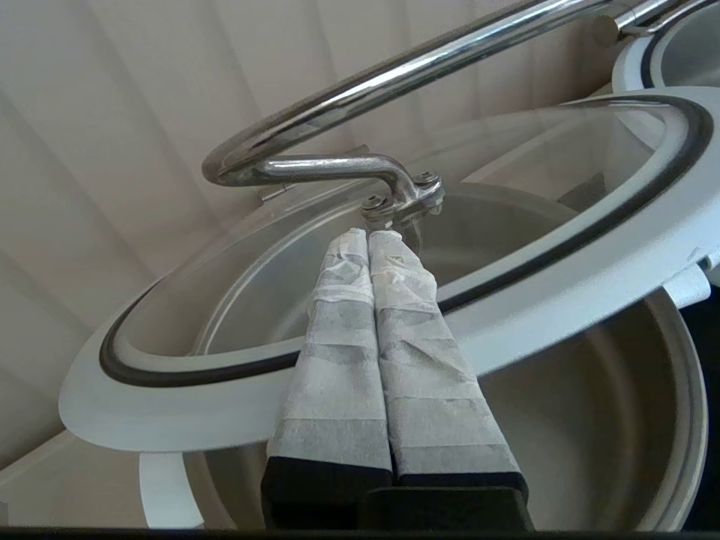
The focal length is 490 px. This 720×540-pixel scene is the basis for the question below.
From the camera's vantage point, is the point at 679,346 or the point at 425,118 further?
the point at 425,118

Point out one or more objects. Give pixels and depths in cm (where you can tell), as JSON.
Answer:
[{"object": "pot", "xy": [595, 419], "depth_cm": 33.6}, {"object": "steel loop handle", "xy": [371, 83]}]

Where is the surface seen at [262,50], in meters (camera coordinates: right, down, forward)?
(-0.072, -0.160, 0.350)

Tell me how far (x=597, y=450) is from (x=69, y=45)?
16.45 inches

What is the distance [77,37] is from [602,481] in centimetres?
42.0

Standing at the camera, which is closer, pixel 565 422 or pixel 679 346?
pixel 679 346

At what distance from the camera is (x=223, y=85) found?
349mm

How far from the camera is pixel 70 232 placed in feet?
1.151

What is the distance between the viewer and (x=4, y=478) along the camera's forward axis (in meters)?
0.422

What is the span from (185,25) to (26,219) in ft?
0.574

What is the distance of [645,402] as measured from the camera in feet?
0.991

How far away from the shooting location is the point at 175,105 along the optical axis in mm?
338

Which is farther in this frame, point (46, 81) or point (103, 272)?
point (103, 272)

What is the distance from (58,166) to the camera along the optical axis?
0.318 m

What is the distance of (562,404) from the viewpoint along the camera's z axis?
1.174 ft

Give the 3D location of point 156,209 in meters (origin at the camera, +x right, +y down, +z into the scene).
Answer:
(-0.164, -0.049, 0.379)

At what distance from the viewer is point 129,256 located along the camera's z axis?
0.391m

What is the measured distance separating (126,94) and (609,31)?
42.7cm
